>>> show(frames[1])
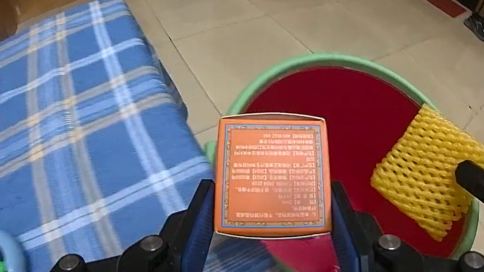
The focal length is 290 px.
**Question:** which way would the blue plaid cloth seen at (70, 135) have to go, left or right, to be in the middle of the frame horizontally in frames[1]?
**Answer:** right

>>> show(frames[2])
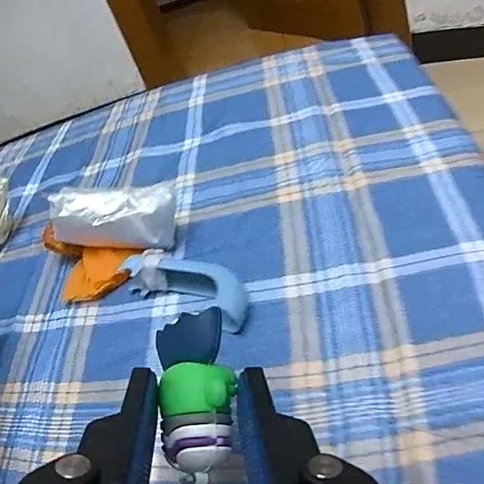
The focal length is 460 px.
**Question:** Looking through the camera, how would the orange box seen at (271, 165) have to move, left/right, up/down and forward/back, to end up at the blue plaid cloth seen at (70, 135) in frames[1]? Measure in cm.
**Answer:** 15.3 left, then 0.3 up, then 7.2 forward

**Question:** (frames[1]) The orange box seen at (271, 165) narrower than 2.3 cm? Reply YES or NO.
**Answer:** NO

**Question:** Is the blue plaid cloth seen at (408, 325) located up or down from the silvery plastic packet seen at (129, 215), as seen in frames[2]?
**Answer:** down

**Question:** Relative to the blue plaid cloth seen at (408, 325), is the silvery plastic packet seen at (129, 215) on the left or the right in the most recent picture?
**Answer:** left

